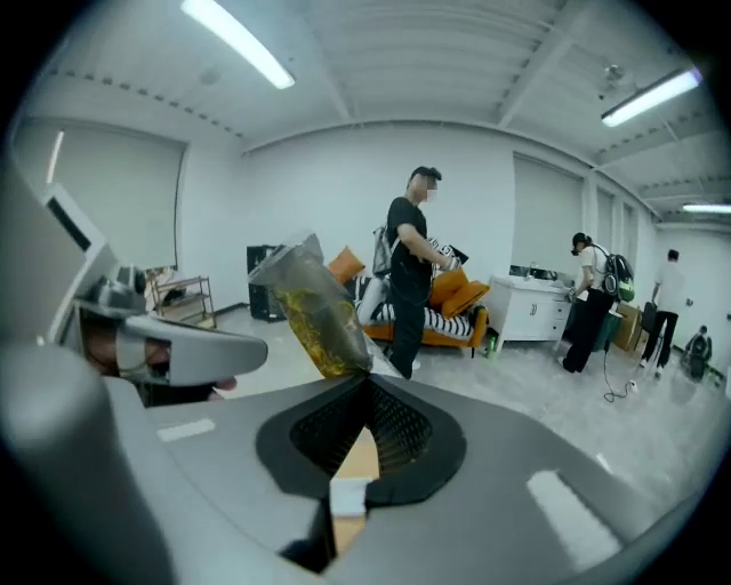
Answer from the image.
Depth to the spot at pixel (216, 226), please. Roughly is fine.
Approximately 7 feet.

What is the distance between the camera and the spot at pixel (314, 217)? Roughly is fine.
Approximately 7 feet.

camera to the spot at pixel (464, 218) distance pls
Roughly is fine.
Approximately 6 feet.

